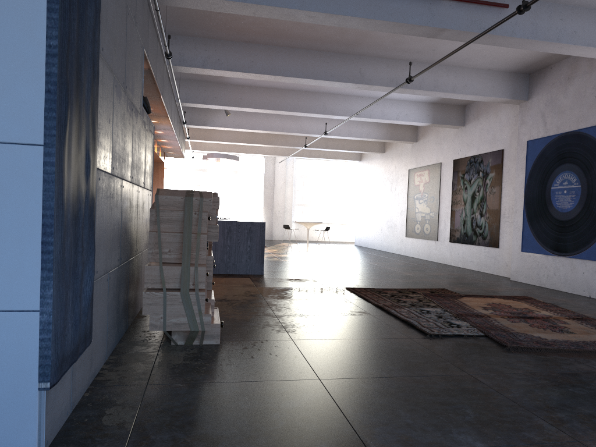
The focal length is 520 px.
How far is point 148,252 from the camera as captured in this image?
4.19 metres

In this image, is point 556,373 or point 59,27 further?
point 556,373

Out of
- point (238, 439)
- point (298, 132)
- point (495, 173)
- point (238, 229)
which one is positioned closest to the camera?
point (238, 439)

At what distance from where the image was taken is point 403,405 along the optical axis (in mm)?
3020

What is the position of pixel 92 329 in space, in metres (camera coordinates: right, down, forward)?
(-1.41, 0.59, 3.20)

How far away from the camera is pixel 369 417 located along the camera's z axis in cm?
283

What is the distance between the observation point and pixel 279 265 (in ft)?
37.0

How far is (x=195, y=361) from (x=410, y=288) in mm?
4975

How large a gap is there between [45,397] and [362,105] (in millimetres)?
10791

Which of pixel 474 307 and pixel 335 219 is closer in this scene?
pixel 474 307

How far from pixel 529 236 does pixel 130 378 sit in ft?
26.9

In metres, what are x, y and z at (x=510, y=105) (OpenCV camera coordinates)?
(3.99, -2.72, 10.81)

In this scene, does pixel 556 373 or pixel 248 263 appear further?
pixel 248 263

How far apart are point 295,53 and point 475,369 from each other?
666cm

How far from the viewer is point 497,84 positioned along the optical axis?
382 inches

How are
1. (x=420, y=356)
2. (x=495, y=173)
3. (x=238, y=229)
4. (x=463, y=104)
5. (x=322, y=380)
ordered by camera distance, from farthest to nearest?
1. (x=463, y=104)
2. (x=495, y=173)
3. (x=238, y=229)
4. (x=420, y=356)
5. (x=322, y=380)

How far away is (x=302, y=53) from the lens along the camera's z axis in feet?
29.1

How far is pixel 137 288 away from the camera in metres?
5.33

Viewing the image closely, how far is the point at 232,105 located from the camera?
11.5 meters

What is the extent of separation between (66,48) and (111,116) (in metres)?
1.38

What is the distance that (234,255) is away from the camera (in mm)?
9310

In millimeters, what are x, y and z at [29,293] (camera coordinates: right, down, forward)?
(-1227, 247, 2181)

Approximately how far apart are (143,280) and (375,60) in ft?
18.8
